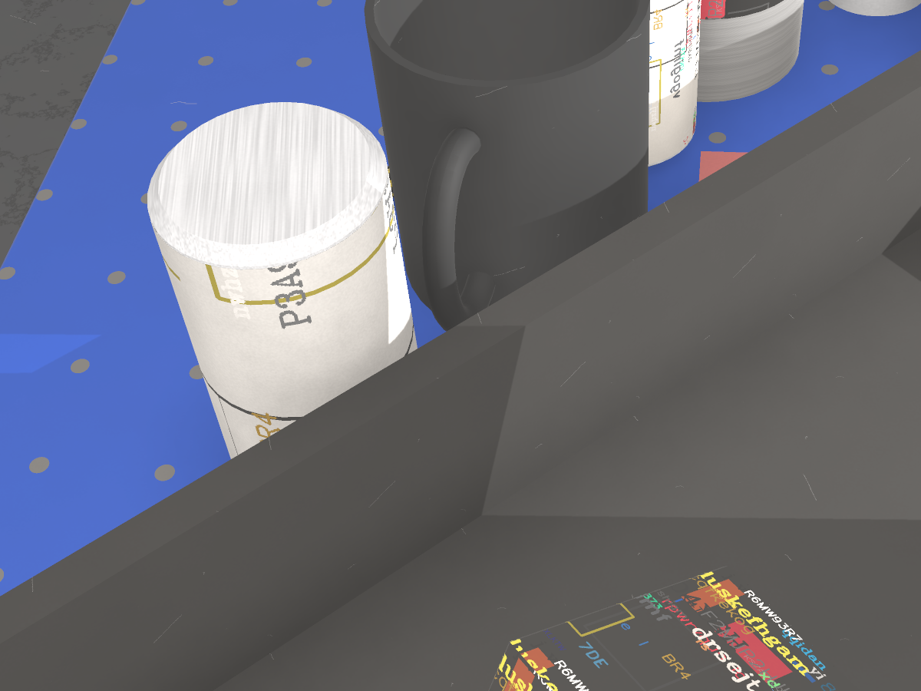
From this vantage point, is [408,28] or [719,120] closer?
[408,28]

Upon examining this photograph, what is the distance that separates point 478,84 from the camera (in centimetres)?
42.6

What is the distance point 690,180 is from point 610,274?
5.83 inches

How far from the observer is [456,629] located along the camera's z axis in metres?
0.43

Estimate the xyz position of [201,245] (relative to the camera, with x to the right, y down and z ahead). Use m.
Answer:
(-0.067, -0.026, 0.375)

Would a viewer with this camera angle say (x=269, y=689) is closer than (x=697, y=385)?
Yes

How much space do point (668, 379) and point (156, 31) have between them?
0.31 meters

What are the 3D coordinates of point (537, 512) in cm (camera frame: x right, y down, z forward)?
(2.4, 5.2, 45.2)

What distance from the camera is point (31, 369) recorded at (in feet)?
1.70

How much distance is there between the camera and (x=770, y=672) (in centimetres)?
33.2

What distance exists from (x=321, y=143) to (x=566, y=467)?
137mm

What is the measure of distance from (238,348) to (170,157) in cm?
5.6

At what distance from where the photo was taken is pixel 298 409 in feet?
1.36

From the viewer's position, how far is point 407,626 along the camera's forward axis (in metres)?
0.43

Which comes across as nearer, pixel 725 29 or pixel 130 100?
pixel 725 29

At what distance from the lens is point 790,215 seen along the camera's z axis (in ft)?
1.51

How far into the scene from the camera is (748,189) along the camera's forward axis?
0.44m
